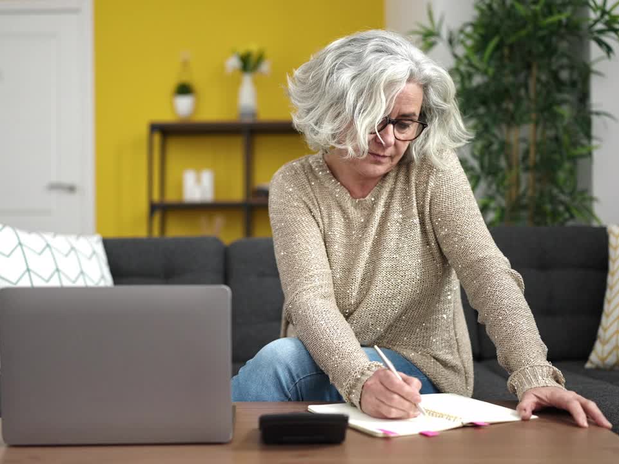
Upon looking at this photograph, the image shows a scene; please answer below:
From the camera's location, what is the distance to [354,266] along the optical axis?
153cm

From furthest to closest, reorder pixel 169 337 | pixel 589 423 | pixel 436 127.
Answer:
pixel 436 127, pixel 589 423, pixel 169 337

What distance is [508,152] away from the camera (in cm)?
343

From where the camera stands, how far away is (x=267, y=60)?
16.0 ft

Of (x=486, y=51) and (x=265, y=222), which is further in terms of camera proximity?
(x=265, y=222)

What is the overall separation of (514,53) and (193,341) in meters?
2.84

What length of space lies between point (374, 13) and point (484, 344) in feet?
10.5

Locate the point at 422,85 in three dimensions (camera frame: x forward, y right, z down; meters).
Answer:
(1.47, 0.22, -0.28)

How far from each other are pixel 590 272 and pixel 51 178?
3.59 metres

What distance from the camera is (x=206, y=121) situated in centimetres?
453

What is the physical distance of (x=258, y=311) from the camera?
7.64 ft

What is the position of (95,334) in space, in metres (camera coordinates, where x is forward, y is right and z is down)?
(0.90, -0.26, 0.12)

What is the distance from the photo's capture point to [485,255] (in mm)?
1413

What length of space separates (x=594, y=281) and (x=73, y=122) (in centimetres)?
360

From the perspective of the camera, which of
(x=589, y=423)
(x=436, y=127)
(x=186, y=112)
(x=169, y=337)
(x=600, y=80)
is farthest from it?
(x=186, y=112)

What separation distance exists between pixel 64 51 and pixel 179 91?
0.86 metres

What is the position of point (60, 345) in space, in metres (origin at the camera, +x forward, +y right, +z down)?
(0.91, -0.30, 0.14)

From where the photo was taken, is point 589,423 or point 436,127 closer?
point 589,423

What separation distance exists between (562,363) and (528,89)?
1581mm

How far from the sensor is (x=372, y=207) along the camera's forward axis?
1565 mm

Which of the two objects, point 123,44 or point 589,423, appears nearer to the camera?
point 589,423

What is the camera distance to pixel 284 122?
459 cm

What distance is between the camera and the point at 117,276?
242 cm
